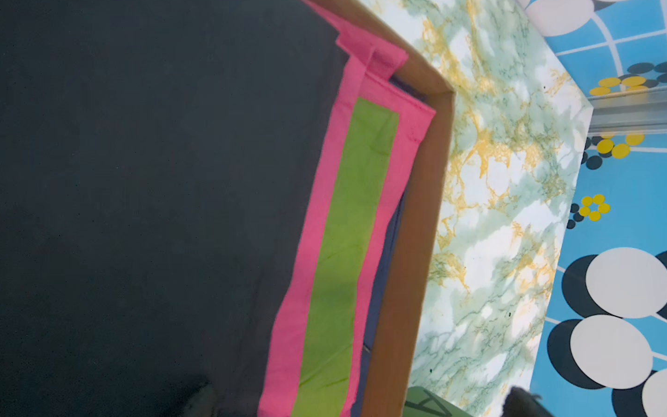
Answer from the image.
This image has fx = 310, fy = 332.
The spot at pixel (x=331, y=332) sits 11.6 cm from the camera.
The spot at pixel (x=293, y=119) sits 8.9 cm from the camera.
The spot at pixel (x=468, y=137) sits 21.7 cm from the camera.
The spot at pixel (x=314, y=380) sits 11.2 cm from the camera.
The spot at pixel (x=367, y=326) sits 13.1 cm from the camera.
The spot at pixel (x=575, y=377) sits 35.9 cm from the camera.
